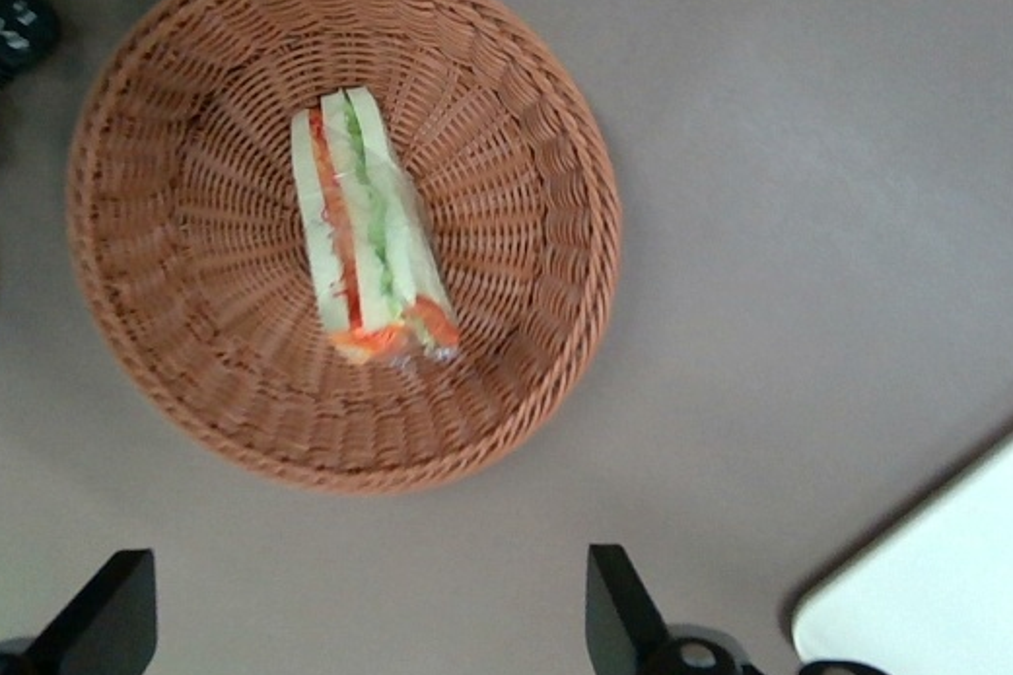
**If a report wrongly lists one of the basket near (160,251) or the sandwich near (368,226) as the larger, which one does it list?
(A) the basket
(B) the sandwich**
(B) the sandwich

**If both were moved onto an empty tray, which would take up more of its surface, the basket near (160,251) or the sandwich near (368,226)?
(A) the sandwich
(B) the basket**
(B) the basket

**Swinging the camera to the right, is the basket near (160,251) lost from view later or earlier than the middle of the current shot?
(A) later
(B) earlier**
(B) earlier

